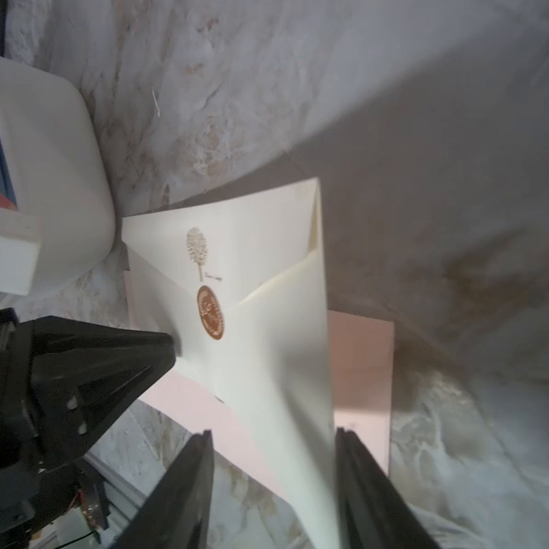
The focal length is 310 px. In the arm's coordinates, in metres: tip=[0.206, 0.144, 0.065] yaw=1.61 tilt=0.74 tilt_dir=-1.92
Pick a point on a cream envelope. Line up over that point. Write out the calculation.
Cream envelope: at (226, 261)
Spot straight below the gripper: (352, 378)
Gap right in the picture ≈ -0.071 m
Gap up in the picture ≈ 0.041 m
Picture right, in the arm's axes = (cos(yaw), sin(yaw)) = (cos(1.61), sin(1.61)) = (-0.039, 0.999)
Picture up, in the arm's axes = (-sin(yaw), cos(yaw)) = (-0.999, -0.039)
Move = gap right * picture right + gap up * picture up = -0.071 * (-0.039, 0.999) + 0.041 * (-0.999, -0.039) = (-0.038, -0.073) m
Goal = tip + move = (0.206, 0.144) + (-0.038, -0.073) = (0.168, 0.071) m
Length of the move = sqrt((-0.038)^2 + (-0.073)^2) = 0.082 m
Lined up to begin with (within 0.02 m)? 0.082 >= 0.02, so no
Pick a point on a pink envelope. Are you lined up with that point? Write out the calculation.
Pink envelope: at (360, 338)
Spot straight below the gripper: (352, 378)
Gap right in the picture ≈ 0.003 m
Gap up in the picture ≈ 0.018 m
Picture right, in the arm's axes = (cos(yaw), sin(yaw)) = (cos(1.61), sin(1.61)) = (-0.039, 0.999)
Picture up, in the arm's axes = (-sin(yaw), cos(yaw)) = (-0.999, -0.039)
Move = gap right * picture right + gap up * picture up = 0.003 * (-0.039, 0.999) + 0.018 * (-0.999, -0.039) = (-0.018, 0.002) m
Goal = tip + move = (0.206, 0.144) + (-0.018, 0.002) = (0.188, 0.146) m
Length of the move = sqrt((-0.018)^2 + 0.002^2) = 0.018 m
Lined up (within 0.02 m)? 0.018 < 0.02, so yes
